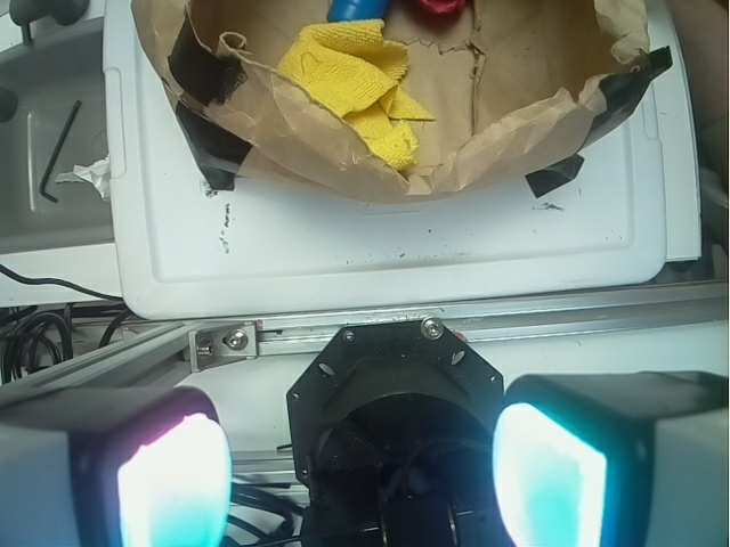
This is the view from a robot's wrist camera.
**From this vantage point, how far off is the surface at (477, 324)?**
25.8 centimetres.

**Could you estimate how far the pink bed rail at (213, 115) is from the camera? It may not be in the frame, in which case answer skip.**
skip

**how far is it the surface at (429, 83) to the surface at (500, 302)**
15.7 centimetres.

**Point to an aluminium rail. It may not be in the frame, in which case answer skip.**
(479, 324)

